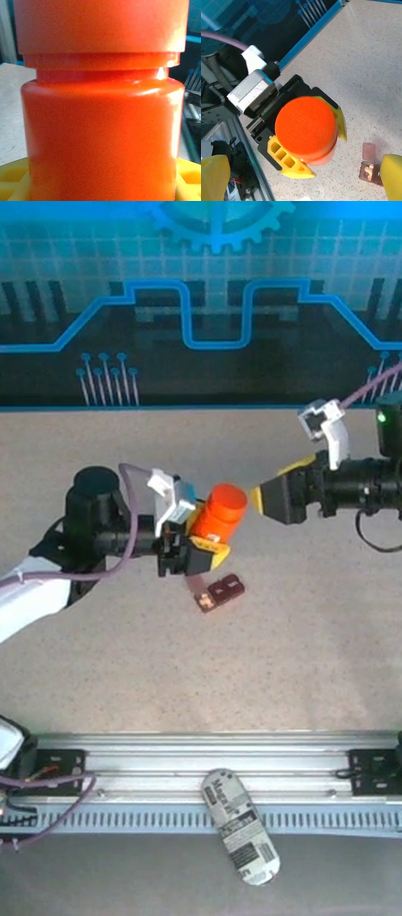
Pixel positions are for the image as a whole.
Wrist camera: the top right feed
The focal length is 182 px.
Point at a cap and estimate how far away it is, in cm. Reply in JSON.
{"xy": [305, 124], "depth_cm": 14.4}
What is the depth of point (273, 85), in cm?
17.6
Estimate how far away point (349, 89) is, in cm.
53.6
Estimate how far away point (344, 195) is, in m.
0.396
